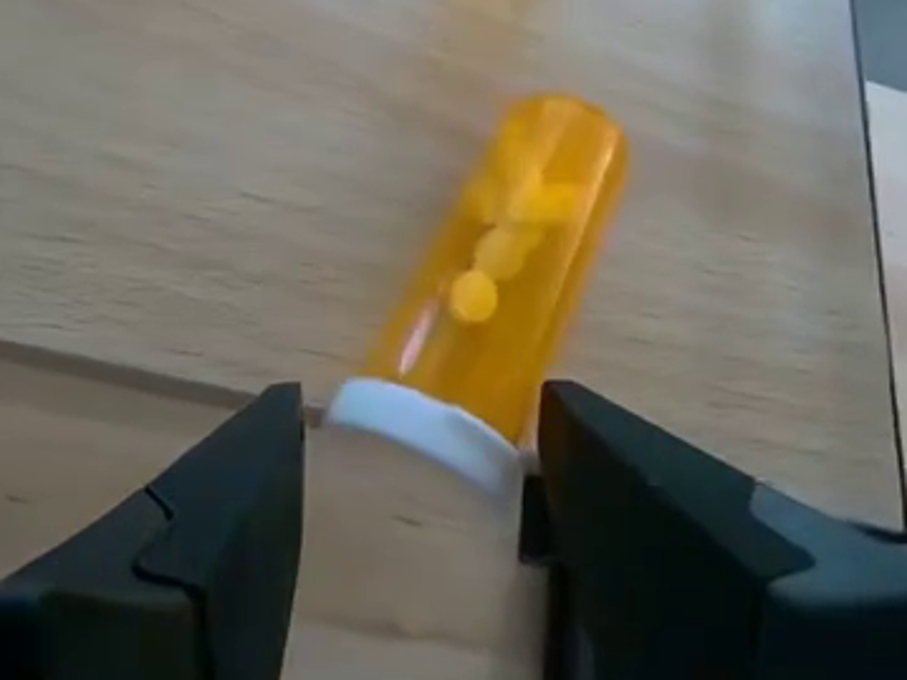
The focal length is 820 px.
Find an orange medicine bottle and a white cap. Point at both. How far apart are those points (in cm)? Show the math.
Orange medicine bottle: at (438, 395), depth ≈ 11.9 cm
White cap: at (377, 408), depth ≈ 11.6 cm
Difference in the image plane ≈ 0.9 cm
Depth difference = 11.9 - 11.6 = 0.3 cm
Distance = sqrt(difference in the image plane^2 + depth difference^2) = sqrt(0.9^2 + 0.3^2) = 0.9 cm
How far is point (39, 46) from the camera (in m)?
0.131
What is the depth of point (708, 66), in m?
0.162
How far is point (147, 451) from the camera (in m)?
0.260
